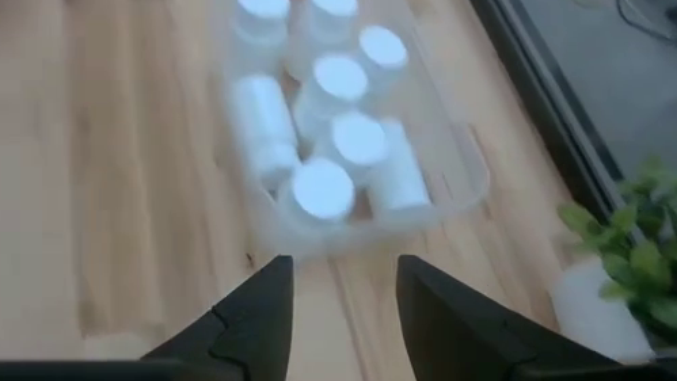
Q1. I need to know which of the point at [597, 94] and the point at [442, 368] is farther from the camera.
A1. point at [597, 94]

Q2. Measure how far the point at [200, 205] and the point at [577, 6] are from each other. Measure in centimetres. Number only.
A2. 278.5

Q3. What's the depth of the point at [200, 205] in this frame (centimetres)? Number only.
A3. 28.6

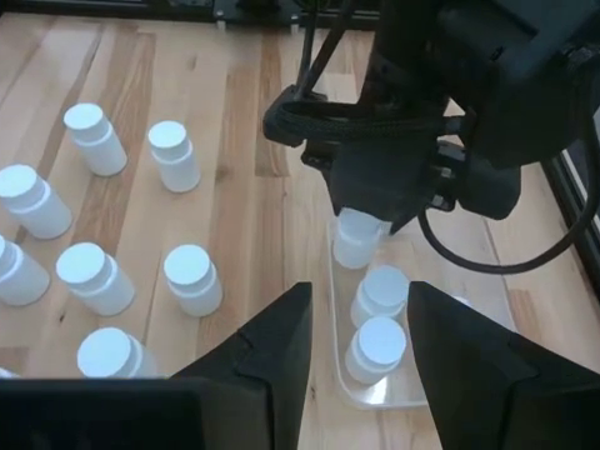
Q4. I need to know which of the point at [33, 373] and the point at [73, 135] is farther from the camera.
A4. point at [73, 135]

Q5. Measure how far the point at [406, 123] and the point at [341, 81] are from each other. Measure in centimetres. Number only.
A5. 36.0

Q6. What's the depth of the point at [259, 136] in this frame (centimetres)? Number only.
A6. 49.8

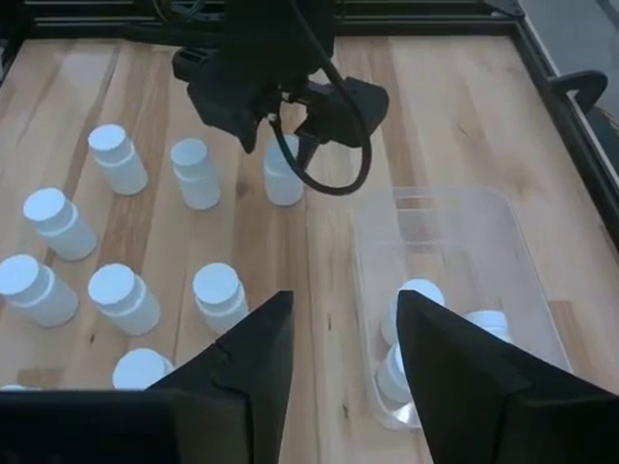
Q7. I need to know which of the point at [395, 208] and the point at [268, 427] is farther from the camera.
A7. point at [395, 208]

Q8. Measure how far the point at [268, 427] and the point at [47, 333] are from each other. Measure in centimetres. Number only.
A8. 38.4

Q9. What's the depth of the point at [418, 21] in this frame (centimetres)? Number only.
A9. 62.4

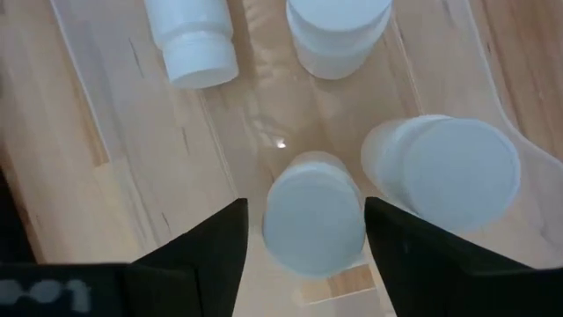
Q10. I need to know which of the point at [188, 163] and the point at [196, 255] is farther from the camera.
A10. point at [188, 163]

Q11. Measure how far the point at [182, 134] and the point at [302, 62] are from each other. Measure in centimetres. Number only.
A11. 8.6

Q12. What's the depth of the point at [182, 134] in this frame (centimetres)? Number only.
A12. 17.9

